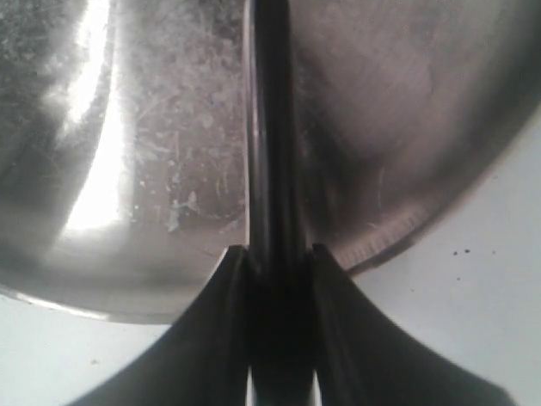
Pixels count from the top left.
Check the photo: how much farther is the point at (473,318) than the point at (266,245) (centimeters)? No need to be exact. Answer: 5 cm.
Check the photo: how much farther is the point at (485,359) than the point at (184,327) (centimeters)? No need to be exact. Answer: 7 cm.
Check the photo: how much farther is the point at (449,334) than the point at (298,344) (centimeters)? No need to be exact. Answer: 5 cm.
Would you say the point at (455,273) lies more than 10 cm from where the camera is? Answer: Yes.
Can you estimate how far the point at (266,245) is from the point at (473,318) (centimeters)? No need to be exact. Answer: 9 cm.
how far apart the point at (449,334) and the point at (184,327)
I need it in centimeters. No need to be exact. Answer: 11 cm.
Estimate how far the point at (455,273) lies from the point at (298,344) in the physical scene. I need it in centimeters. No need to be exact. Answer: 7 cm.
